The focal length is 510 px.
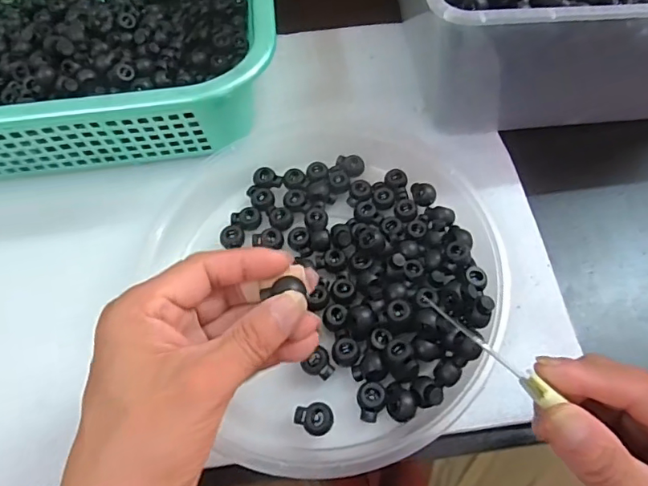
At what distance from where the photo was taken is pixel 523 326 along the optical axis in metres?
0.344

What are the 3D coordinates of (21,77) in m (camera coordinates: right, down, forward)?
(-0.248, -0.139, 0.420)

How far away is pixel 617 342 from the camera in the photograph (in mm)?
347

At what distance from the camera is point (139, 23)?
44.9 cm

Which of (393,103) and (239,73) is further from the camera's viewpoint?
(393,103)

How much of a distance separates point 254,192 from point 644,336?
0.971 feet

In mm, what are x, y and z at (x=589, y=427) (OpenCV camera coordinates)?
(115, 78, 223)

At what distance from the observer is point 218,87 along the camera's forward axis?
12.83 inches

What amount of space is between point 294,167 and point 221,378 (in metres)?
0.206

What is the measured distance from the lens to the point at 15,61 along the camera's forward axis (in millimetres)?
427

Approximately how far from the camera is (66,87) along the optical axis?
411 millimetres

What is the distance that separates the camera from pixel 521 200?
0.380 meters

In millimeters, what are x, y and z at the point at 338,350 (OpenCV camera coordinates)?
(11, 65, 331)

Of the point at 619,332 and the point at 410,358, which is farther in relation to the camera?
the point at 619,332

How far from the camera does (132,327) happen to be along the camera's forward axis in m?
0.234

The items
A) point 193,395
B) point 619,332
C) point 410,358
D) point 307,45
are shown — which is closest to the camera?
point 193,395

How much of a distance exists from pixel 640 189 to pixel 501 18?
22.0cm

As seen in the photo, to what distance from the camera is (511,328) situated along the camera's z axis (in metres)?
0.344

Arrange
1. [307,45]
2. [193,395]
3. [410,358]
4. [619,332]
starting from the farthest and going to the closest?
[307,45] > [619,332] > [410,358] > [193,395]

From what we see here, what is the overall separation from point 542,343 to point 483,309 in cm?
5.7

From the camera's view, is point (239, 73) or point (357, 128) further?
point (357, 128)

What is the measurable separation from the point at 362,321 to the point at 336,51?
27.8 centimetres

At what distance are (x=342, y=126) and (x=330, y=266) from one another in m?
0.135
